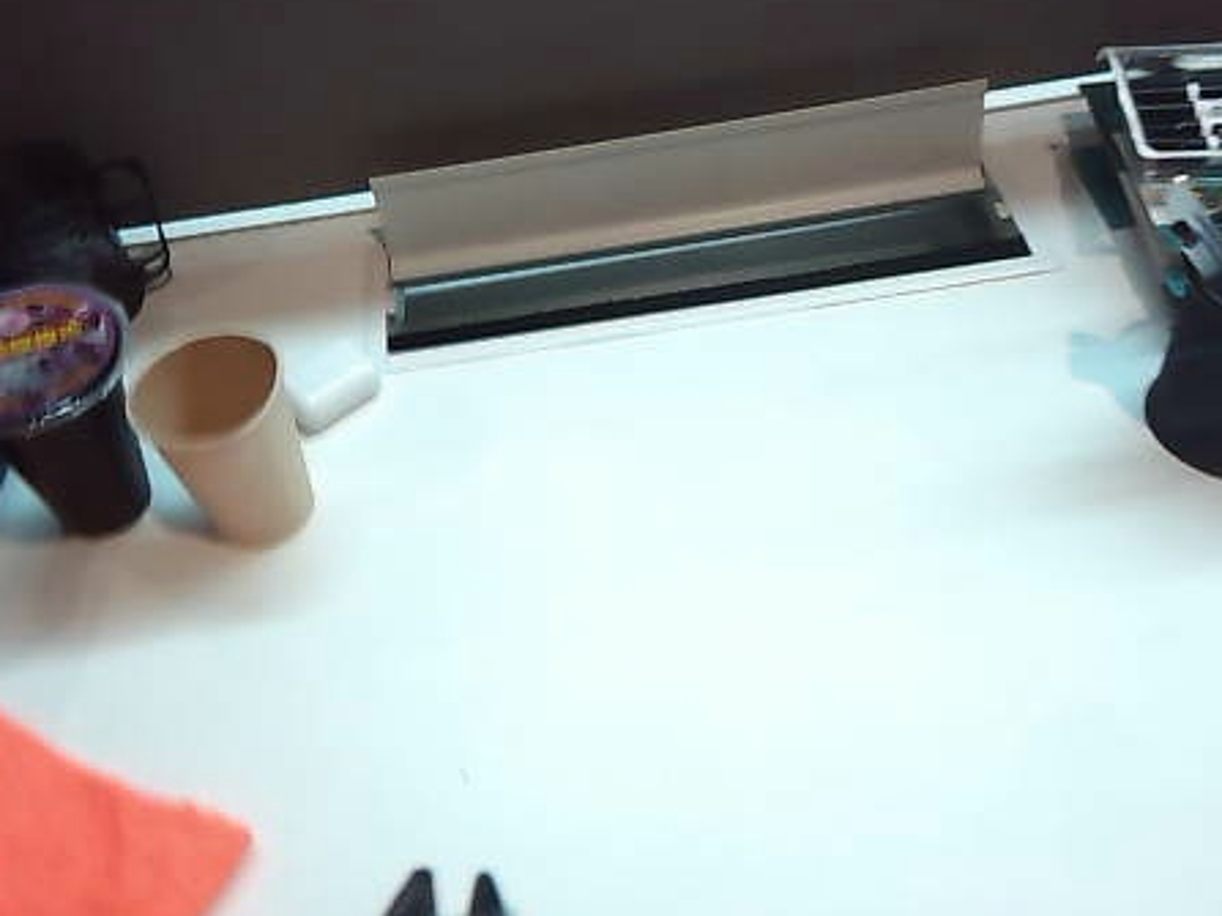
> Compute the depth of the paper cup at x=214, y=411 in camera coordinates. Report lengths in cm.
61.4 cm.
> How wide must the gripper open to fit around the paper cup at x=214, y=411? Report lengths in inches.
2.3 in.
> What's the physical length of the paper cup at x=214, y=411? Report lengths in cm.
10.4 cm.
